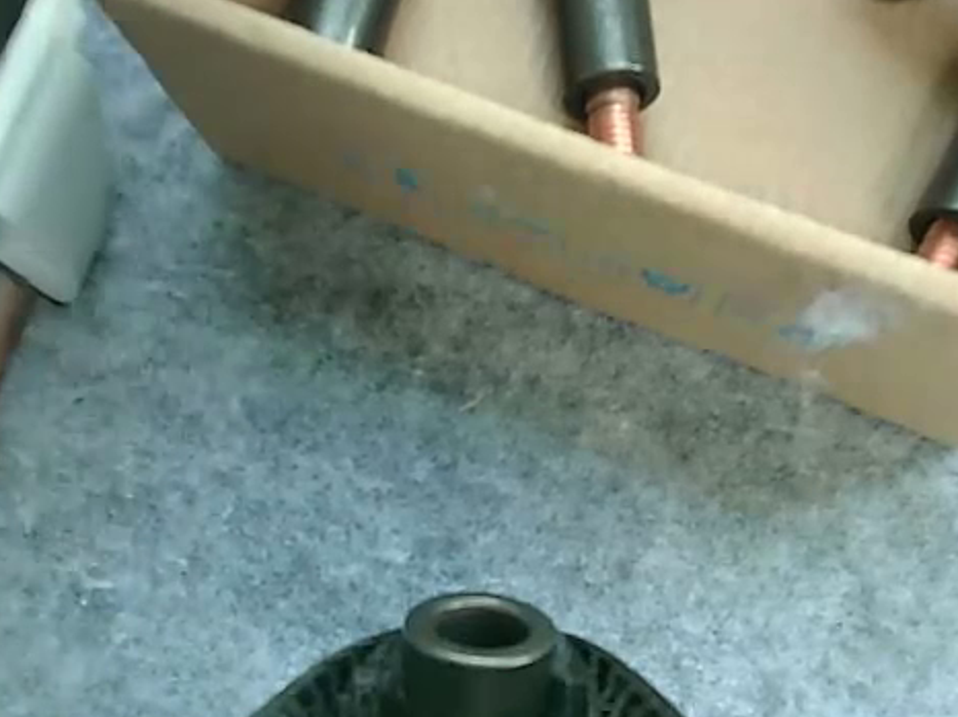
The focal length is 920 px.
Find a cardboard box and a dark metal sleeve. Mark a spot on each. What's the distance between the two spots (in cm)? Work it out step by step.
Cardboard box: pixel (802, 120), depth ≈ 17.1 cm
Dark metal sleeve: pixel (607, 33), depth ≈ 15.9 cm
Gap across the image ≈ 3.8 cm
Depth gap = 17.1 − 15.9 = 1.2 cm
Total distance = √(gap across the image² + depth gap²) = √(3.8² + 1.2²) = 4.0 cm
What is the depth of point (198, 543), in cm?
16.5
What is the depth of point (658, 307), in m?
0.157
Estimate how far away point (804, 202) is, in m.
0.169
